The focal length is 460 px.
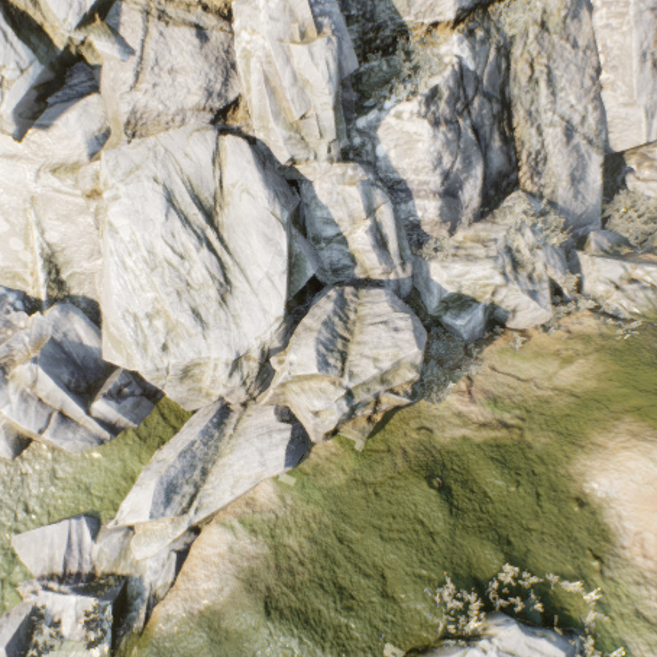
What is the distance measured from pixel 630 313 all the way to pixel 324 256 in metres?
8.04

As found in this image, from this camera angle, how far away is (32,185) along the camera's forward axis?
10706 millimetres

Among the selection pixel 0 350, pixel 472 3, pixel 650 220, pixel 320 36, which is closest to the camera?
pixel 320 36

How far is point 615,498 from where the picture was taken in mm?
10421

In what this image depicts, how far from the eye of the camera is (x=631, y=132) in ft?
47.3

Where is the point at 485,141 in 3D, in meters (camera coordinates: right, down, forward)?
(4.12, -5.06, 12.94)

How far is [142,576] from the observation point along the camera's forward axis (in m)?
10.4

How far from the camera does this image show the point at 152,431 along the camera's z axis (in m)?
12.0

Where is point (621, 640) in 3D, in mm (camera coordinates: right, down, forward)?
(5164, 5584, 9161)

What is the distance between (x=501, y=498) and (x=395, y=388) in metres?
3.18

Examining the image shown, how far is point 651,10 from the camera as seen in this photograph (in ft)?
42.6

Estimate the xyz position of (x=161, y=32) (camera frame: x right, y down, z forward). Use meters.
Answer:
(-3.94, -6.92, 10.25)

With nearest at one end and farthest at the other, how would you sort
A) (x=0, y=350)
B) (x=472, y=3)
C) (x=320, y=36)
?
(x=320, y=36)
(x=0, y=350)
(x=472, y=3)

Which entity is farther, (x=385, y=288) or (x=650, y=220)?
(x=650, y=220)

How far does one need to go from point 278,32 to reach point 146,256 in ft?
18.7

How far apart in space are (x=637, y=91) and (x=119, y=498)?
17.6 metres

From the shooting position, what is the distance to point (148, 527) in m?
10.7

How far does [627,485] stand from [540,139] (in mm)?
9278

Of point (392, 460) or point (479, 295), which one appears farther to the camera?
point (479, 295)

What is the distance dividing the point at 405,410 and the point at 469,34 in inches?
378

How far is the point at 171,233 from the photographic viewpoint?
10446 mm

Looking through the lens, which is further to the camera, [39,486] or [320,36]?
[39,486]

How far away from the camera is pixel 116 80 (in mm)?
10218
